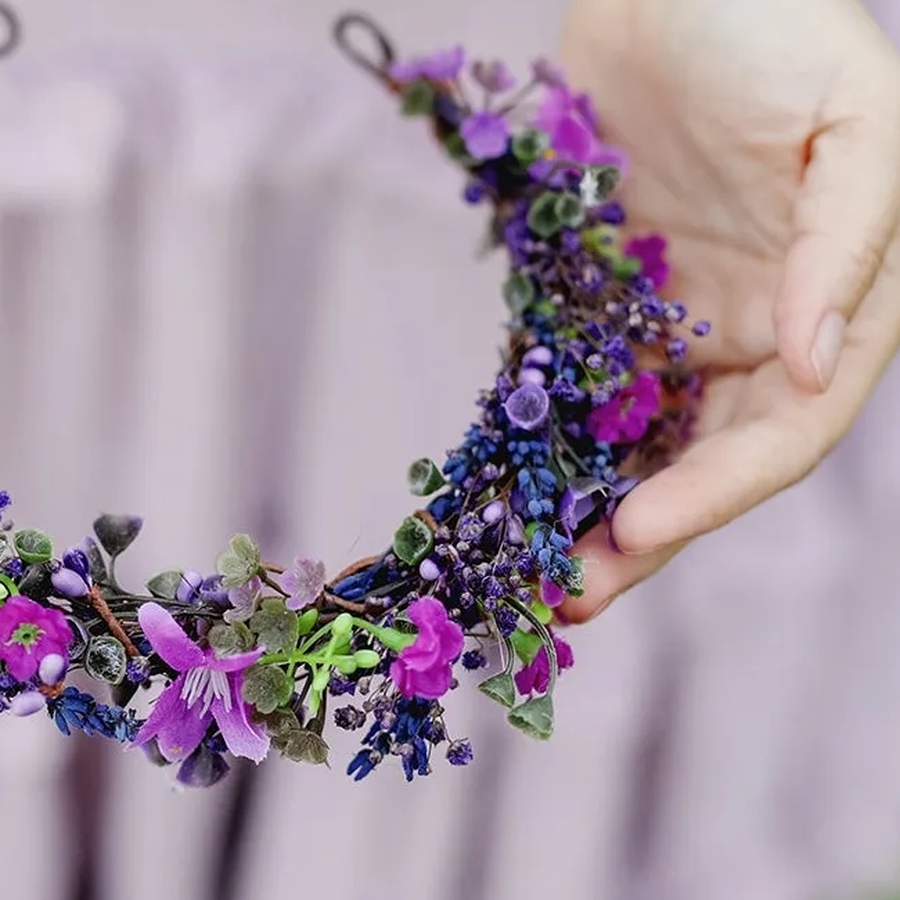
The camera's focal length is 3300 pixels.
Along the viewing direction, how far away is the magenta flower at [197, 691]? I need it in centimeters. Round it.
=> The magenta flower at [197, 691] sits about 60 cm away.
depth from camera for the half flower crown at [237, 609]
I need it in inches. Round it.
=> Close to 24 in.
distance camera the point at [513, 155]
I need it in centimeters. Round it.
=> Maybe 67 cm.
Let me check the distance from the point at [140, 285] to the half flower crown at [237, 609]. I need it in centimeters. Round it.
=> Best guess: 19 cm.
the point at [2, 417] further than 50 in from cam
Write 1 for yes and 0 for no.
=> 0
